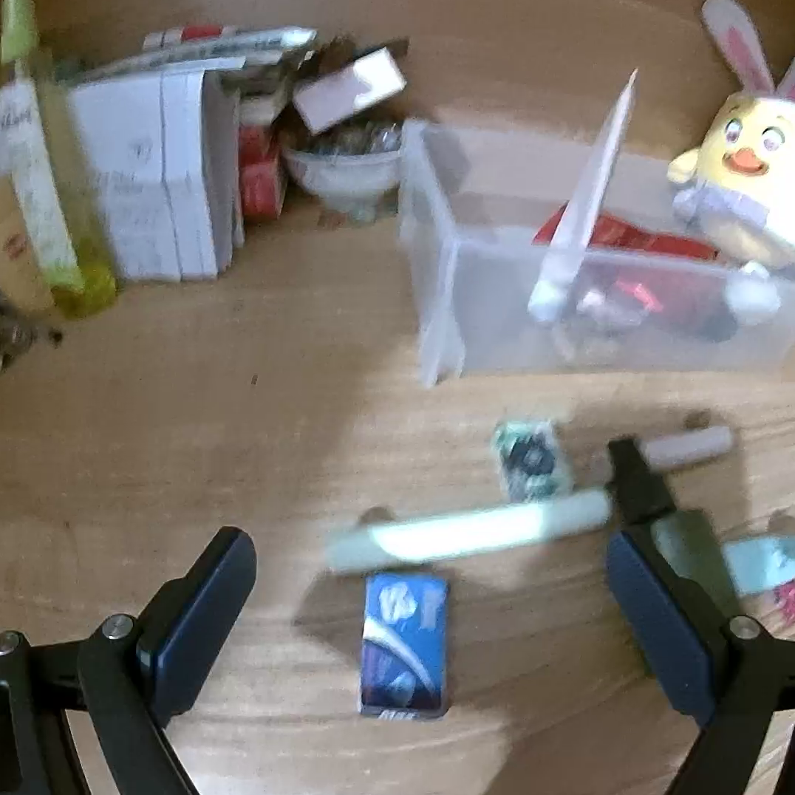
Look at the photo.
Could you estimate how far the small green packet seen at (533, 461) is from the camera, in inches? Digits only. 7.0
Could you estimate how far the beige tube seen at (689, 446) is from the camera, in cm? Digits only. 19.2
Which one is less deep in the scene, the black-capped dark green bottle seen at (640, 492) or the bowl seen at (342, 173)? black-capped dark green bottle
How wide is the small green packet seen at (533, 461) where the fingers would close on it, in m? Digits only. 0.028
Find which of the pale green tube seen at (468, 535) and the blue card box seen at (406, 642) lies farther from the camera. pale green tube
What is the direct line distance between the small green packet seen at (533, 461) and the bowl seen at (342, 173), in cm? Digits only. 22.7
